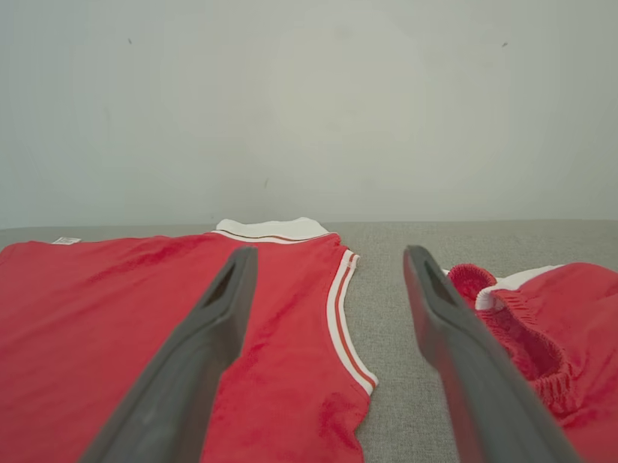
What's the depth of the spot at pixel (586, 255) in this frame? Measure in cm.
In this image, the depth of the spot at pixel (586, 255) is roughly 34.5 cm.

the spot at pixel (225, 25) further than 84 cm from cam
no

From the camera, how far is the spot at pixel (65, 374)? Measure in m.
In this image, the depth of the spot at pixel (65, 374) is roughly 0.279 m.

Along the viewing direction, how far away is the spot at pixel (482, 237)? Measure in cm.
The camera sees the spot at pixel (482, 237) at a depth of 39.7 cm.

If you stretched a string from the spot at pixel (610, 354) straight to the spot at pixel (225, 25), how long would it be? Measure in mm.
In the real scene, the spot at pixel (610, 354) and the spot at pixel (225, 25) are separated by 582 mm, point to point.

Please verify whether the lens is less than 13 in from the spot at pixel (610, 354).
yes

